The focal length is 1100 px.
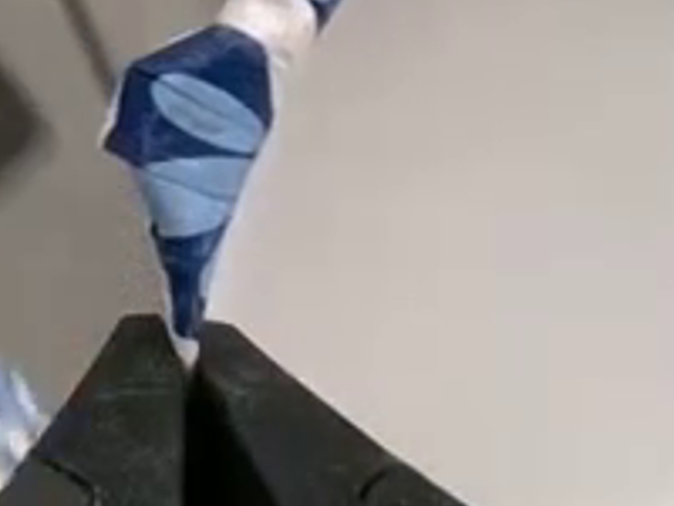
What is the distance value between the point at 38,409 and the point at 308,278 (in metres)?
0.309

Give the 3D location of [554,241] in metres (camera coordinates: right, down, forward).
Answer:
(0.031, -0.002, 0.175)

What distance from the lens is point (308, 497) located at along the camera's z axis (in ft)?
0.236

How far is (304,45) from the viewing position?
106mm

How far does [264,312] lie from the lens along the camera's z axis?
0.142m

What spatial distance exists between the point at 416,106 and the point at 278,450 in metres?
0.083

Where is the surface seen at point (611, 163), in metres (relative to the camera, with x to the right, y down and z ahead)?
(0.040, -0.014, 0.178)

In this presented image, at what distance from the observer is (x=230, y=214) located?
103 millimetres

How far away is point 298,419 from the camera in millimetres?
84

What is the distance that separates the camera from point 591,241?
17.9cm

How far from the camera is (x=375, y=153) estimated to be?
150mm

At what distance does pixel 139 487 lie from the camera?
70 mm

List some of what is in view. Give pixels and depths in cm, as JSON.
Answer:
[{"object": "bowl", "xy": [604, 139], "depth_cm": 17.7}]

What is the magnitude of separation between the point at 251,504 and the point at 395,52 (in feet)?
0.276
